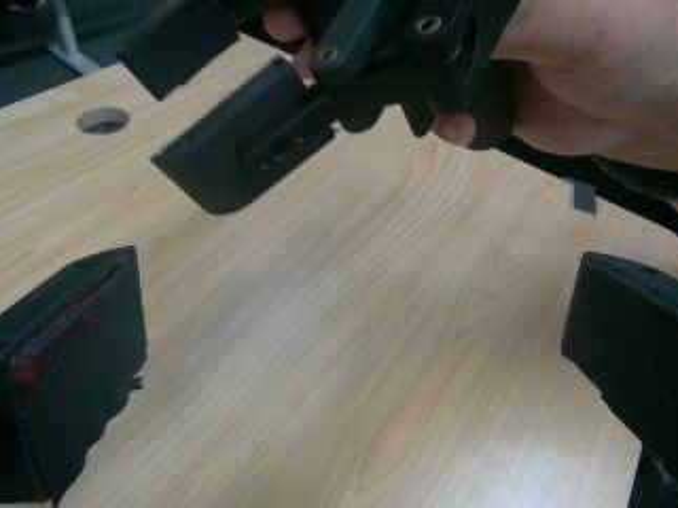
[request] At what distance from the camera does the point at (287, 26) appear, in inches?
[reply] 6.3 inches
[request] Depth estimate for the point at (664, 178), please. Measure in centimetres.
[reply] 20.1 centimetres
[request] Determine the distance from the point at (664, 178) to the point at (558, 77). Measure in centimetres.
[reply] 8.7 centimetres
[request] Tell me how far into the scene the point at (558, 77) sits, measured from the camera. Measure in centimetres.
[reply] 15.2 centimetres
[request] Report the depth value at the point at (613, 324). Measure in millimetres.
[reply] 82 millimetres
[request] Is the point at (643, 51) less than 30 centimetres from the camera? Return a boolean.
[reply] true
